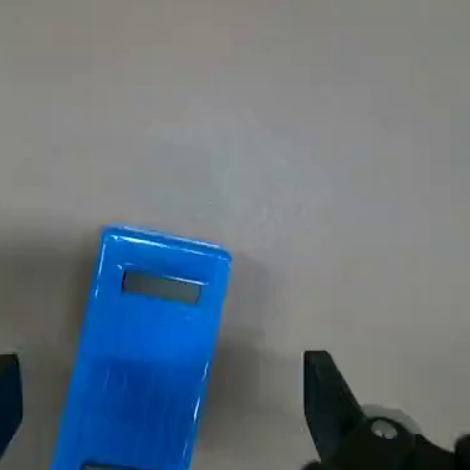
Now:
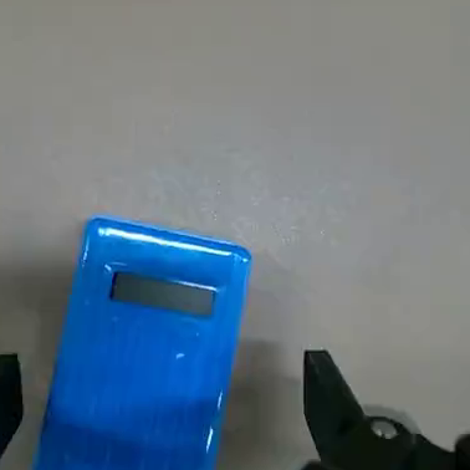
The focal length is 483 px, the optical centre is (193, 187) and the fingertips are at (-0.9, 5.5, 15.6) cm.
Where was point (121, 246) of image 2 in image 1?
[131, 249]
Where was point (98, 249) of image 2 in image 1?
[112, 252]
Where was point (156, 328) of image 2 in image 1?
[156, 314]
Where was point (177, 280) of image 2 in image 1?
[173, 277]
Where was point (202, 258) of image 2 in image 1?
[193, 258]
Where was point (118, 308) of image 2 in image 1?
[127, 299]
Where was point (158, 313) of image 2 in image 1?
[157, 302]
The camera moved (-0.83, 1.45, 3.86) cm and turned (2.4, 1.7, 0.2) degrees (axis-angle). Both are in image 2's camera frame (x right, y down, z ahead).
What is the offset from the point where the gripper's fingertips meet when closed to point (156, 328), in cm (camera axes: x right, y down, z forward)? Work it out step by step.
Same point in image 1: (156, 314)
Lens distortion: small
Corrected for the turn = (156, 314) rotated by (-2.4, -1.7, -0.2) degrees = (141, 336)
Parallax in x = 141 − 156 = -15 px
Pixels from centre = 141 − 193 = -52 px
Depth = (focal length × move right − pixels from centre × move ahead) ÷ parallax = (483 × (-0.83) − (-52) × 3.86) ÷ (-15) = (-400.89 − (-200.72)) ÷ (-15) = -200.17 ÷ (-15) = 13.3 cm
Right of the camera = (x − centre x) × depth ÷ focal length = (156 − 193) × 13.3 ÷ 483 = -1.0 cm
Down from the camera = (y − centre y) × depth ÷ focal length = (328 − 187) × 13.3 ÷ 483 = 3.9 cm
From the fingertips = (right, down, depth) − fingertips = (-1.0, 3.9, 13.3) − (-0.9, 5.5, 15.6) = (-0.1, -1.6, -2.3) cm
Between the fingers? no
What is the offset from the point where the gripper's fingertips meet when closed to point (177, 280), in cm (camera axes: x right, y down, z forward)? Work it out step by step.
Same point in image 1: (173, 277)
Lens distortion: small
Corrected for the turn = (173, 277) rotated by (-2.4, -1.7, -0.2) degrees = (159, 298)
Parallax in x = 159 − 177 = -18 px
Pixels from centre = 159 − 193 = -34 px
Depth = (focal length × move right − pixels from centre × move ahead) ÷ parallax = (483 × (-0.83) − (-34) × 3.86) ÷ (-18) = (-400.89 − (-131.24)) ÷ (-18) = -269.65 ÷ (-18) = 15.0 cm
Right of the camera = (x − centre x) × depth ÷ focal length = (177 − 193) × 15.0 ÷ 483 = -0.5 cm
Down from the camera = (y − centre y) × depth ÷ focal length = (280 − 187) × 15.0 ÷ 483 = 2.9 cm
From the fingertips = (right, down, depth) − fingertips = (-0.5, 2.9, 15.0) − (-0.9, 5.5, 15.6) = (0.4, -2.6, -0.6) cm
Between the fingers? no
